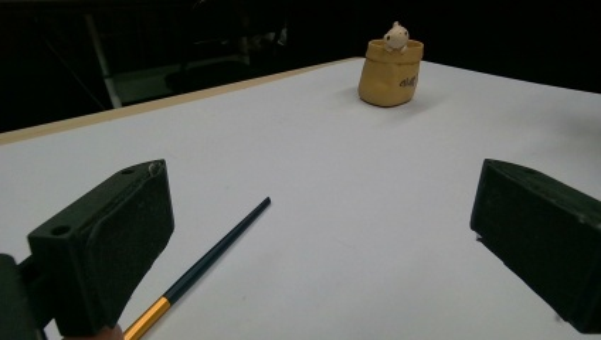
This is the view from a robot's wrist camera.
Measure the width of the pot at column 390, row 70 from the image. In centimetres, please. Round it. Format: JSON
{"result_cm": 7}
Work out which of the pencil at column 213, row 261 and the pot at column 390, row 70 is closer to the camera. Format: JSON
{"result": "pencil"}
